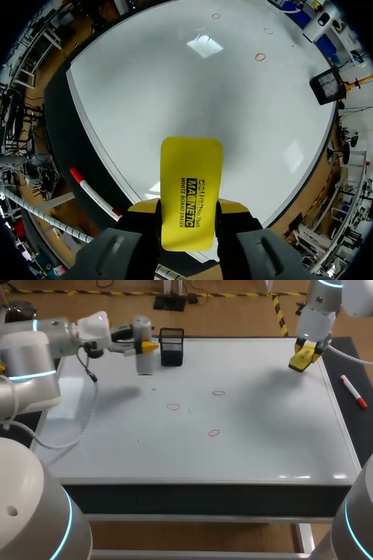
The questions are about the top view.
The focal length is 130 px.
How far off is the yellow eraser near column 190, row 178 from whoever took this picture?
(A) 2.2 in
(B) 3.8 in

B

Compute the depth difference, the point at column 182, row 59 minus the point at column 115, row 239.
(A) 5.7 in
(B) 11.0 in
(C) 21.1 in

A

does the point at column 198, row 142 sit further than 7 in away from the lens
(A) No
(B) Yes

A

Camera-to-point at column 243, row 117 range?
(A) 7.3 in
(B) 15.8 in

A

